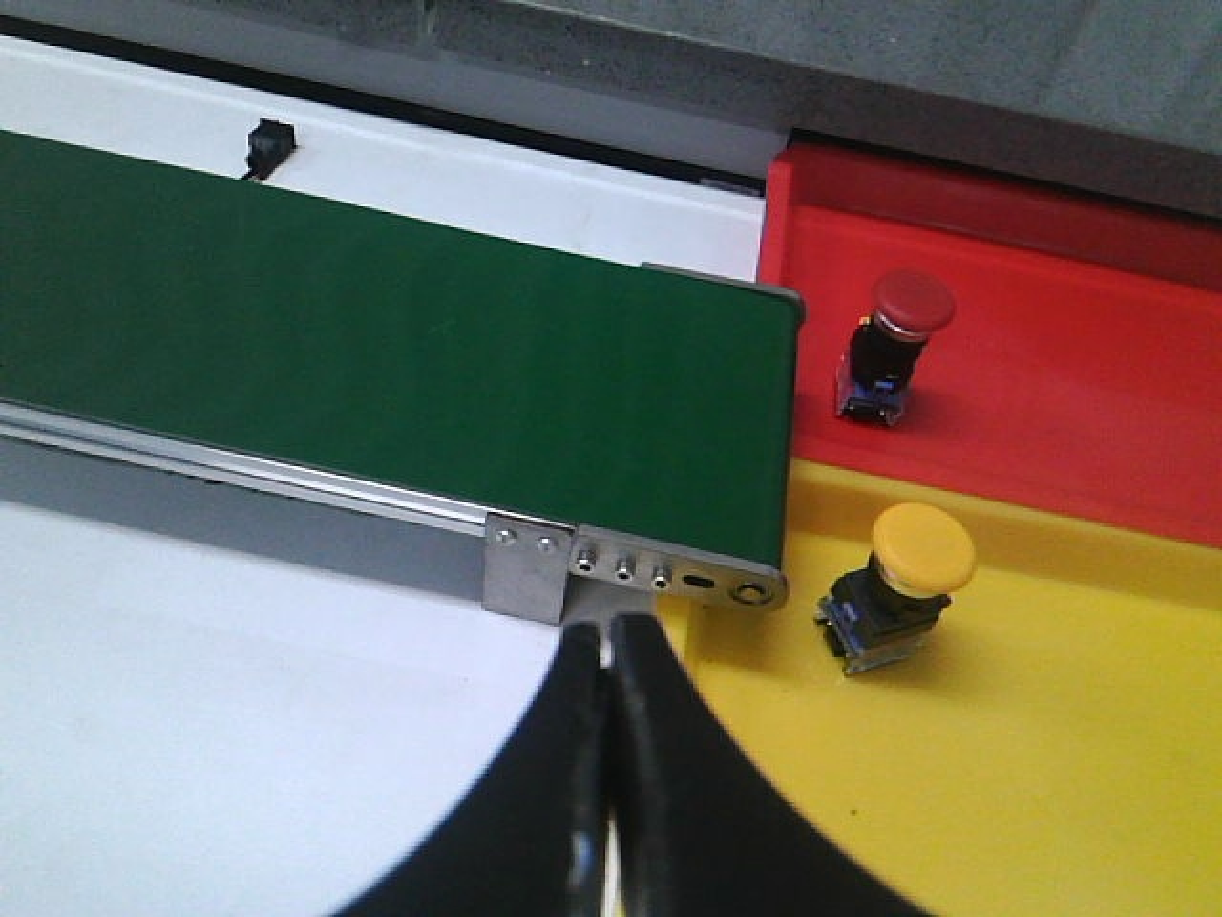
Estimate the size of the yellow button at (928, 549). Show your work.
Physical size ≈ 3.6 cm
Opposite edges: (875, 549), (974, 549)
Apparent size = 974 − 875 = 99 px
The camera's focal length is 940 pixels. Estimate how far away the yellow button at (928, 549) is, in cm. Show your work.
Depth = focal length × physical size ÷ apparent size = 940 × 3.6 ÷ 99 = 34.2 cm
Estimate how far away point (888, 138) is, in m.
0.550
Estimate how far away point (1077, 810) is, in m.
0.361
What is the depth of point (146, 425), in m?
0.347
